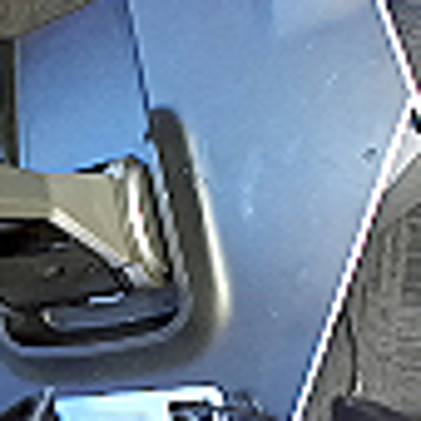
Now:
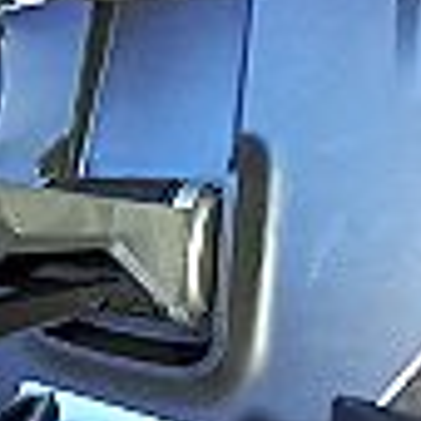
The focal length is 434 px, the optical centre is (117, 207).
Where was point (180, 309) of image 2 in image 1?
[139, 270]
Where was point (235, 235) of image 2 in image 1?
[169, 195]
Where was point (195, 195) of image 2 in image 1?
[122, 167]
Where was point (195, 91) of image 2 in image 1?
[104, 90]
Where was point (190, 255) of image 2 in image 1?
[131, 216]
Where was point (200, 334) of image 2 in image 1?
[171, 300]
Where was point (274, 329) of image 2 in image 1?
[230, 268]
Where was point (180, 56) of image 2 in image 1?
[83, 66]
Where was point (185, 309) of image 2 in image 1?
[144, 270]
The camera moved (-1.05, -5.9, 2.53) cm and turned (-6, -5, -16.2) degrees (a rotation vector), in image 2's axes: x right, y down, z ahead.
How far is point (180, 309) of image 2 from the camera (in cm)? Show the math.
In image 1: (139, 270)
Lens distortion: small
Without the rotation = (139, 270) rotated by (6, 5, 16.2) degrees = (164, 234)
Shift in y = 234 - 309 = -75 px
Pixels from centre = 234 - 207 = 27 px
Depth = (focal length · move down - pixels from centre · move ahead) / shift = (434 · (-5.9) - 27 · 2.53) / (-75) = (-2560.6 - 68.31) / (-75) = -2628.91 / (-75) = 35.1 cm
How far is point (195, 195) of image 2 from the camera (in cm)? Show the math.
In image 1: (122, 167)
Lens distortion: small
Without the rotation = (122, 167) rotated by (6, 5, 16.2) degrees = (178, 129)
Shift in y = 129 - 195 = -66 px
Pixels from centre = 129 - 207 = -78 px
Depth = (focal length · move down - pixels from centre · move ahead) / shift = (434 · (-5.9) - (-78) · 2.53) / (-66) = (-2560.6 - (-197.34)) / (-66) = -2363.26 / (-66) = 35.8 cm
